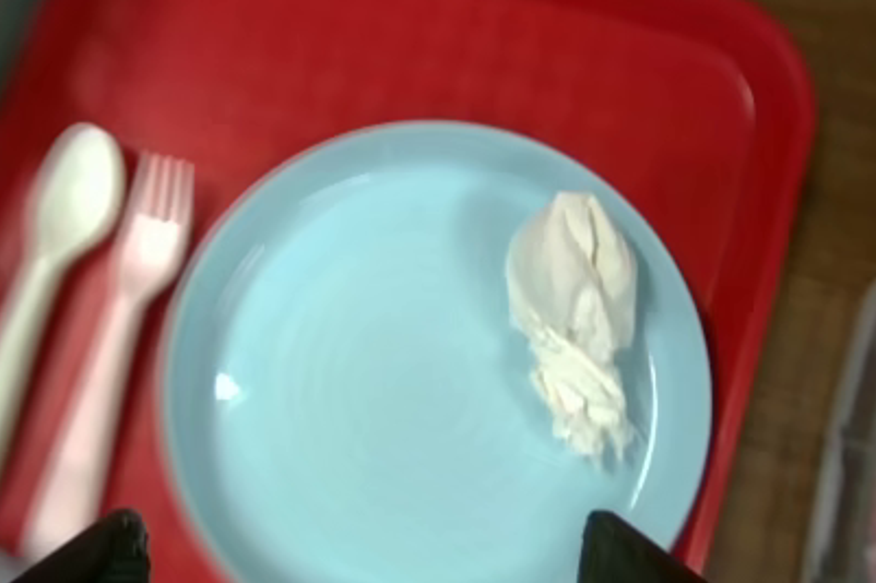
- is the blue plate seen at (385, 492) down or up from the red tray seen at (265, 22) in the frame
= down
- To end up at the blue plate seen at (385, 492), should the white plastic fork seen at (147, 254) be nudged left or right?
= right
- As the picture shows it, must the red tray seen at (265, 22) be moved right or left so that it lines up with the unmoving gripper?
= right
- Ignoring left and right, is the white plastic fork seen at (147, 254) up or down from the red tray seen at (265, 22) in the picture?
= down
- With a forward move of 300 mm, do the fingertips end up short of where they'd be level with the white plastic fork seen at (147, 254)? True or false?
= False
